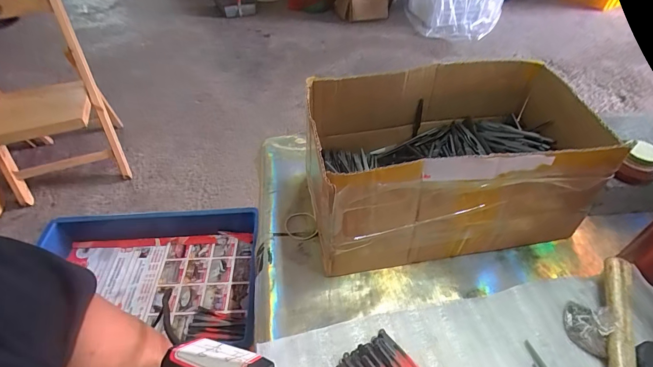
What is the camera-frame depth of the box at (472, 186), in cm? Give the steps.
Edge pixels: (311, 200), (629, 149)
True size across the line of sight: about 40.0 cm
Size in pixels = sqrt((629 - 311)^2 + (200 - 149)^2) = 322 px
Focal length: about 350 px
Depth = focal length * true size / size in pixels = 350 * 40.0 / 322 = 43.5 cm
